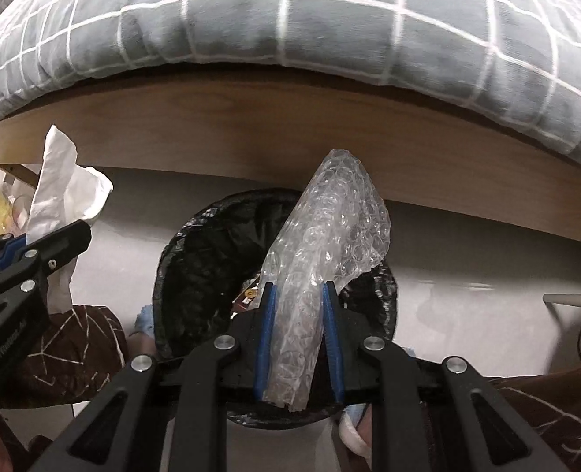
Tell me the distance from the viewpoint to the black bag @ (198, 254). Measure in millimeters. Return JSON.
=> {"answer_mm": 338}
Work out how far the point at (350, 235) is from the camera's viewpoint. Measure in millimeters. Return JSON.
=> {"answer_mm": 142}
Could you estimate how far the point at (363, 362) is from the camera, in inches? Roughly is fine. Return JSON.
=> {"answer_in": 3}
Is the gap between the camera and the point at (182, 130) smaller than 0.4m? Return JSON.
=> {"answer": true}
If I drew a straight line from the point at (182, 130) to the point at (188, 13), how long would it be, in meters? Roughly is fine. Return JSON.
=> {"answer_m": 0.14}
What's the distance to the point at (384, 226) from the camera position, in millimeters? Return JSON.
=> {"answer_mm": 171}
